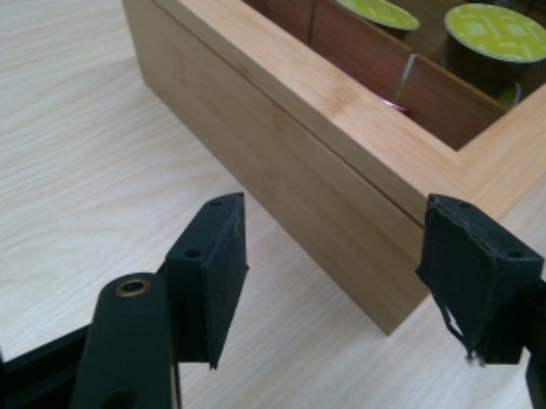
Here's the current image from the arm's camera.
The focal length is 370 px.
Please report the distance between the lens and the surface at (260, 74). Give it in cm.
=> Approx. 14.4 cm.
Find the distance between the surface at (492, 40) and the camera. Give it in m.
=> Approx. 0.169 m.
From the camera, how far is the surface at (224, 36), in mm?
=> Approx. 152 mm.
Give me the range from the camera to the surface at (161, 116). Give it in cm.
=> Approx. 24.8 cm.
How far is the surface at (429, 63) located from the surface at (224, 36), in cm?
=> Approx. 9.4 cm.
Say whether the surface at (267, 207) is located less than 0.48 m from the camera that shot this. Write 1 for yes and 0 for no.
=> 1
